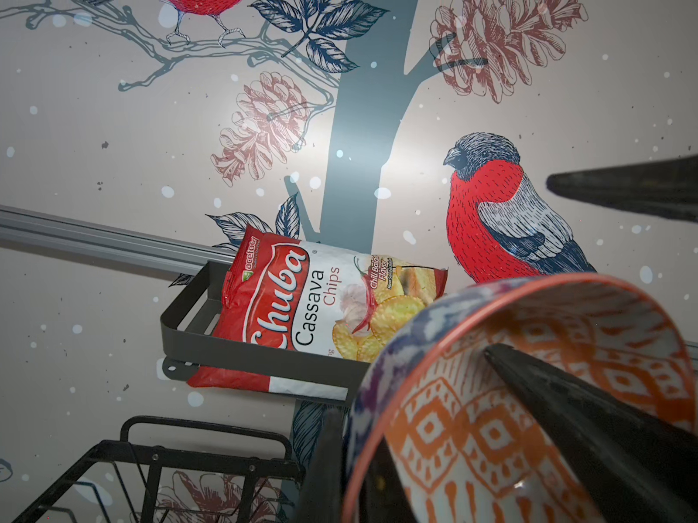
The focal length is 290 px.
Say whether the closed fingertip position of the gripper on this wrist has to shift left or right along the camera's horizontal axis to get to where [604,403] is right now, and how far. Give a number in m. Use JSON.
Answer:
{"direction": "right", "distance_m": 0.082}

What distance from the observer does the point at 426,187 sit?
0.456 meters

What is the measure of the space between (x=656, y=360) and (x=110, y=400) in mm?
602

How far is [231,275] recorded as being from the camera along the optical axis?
1.139ft

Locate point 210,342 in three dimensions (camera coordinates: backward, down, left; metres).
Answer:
(-0.277, 0.071, 0.129)

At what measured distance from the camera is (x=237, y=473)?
302 mm

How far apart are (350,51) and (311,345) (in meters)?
0.395

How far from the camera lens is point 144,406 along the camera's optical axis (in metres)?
0.453

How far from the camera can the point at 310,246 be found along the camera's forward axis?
0.360 metres

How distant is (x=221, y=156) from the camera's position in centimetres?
42.8

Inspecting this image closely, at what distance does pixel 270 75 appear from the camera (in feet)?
1.390

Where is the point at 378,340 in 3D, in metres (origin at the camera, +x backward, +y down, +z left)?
(-0.322, 0.080, -0.033)

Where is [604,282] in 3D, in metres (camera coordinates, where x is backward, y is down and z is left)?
(-0.082, 0.005, -0.072)

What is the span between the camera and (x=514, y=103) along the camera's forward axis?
0.451 metres

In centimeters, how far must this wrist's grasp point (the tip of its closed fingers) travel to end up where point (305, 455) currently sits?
46.0

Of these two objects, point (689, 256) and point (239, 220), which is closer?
point (239, 220)

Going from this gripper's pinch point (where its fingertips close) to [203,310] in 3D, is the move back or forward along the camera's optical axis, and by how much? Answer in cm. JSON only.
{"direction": "forward", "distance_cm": 28.6}

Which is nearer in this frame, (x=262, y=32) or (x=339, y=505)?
(x=339, y=505)

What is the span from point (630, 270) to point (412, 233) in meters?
0.363

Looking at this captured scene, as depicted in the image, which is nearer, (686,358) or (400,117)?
(686,358)

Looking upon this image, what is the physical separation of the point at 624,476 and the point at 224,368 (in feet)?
0.963

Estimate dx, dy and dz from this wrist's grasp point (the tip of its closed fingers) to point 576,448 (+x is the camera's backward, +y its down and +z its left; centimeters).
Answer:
(1.8, -0.3, -6.0)

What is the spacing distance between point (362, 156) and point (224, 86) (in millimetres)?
218

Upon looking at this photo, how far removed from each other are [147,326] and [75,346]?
10.4 centimetres

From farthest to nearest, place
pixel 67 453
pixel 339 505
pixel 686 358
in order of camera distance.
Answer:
pixel 67 453 → pixel 686 358 → pixel 339 505

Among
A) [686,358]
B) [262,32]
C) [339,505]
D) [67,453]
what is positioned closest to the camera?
[339,505]

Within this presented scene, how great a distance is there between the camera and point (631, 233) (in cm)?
47.2
